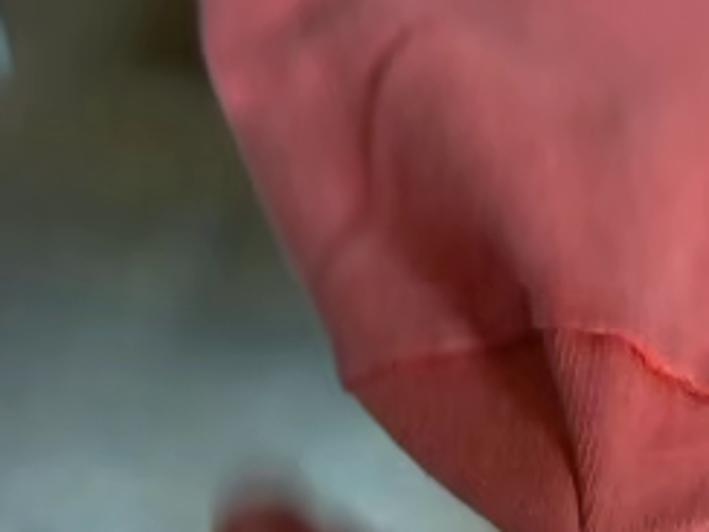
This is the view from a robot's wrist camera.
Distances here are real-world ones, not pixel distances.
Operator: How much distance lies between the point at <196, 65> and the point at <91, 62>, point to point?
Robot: Approximately 3.0 centimeters.
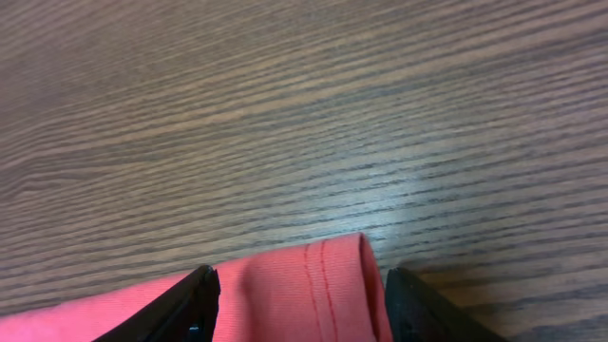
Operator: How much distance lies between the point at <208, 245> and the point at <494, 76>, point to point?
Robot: Approximately 13.5 centimeters.
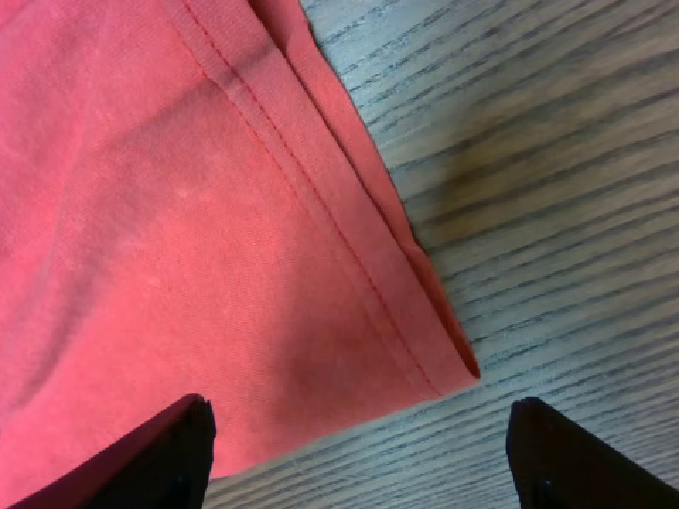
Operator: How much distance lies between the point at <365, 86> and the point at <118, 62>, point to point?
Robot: Approximately 7.2 centimeters.
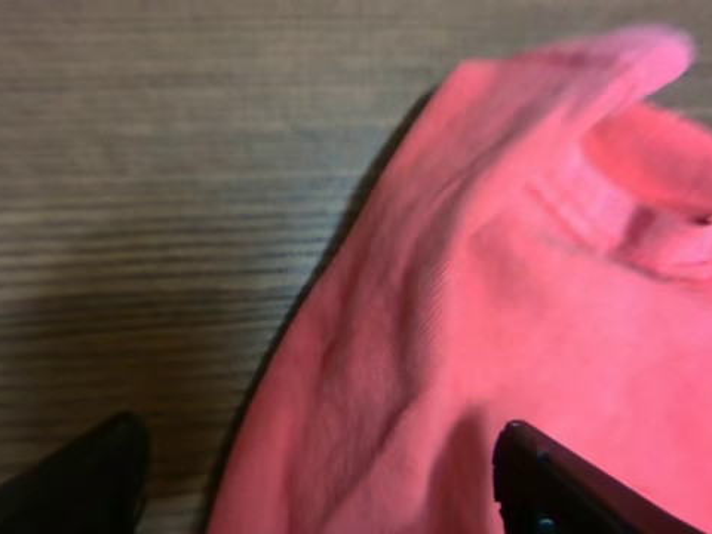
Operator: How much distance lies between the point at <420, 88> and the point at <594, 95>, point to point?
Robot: Approximately 4.4 centimeters.
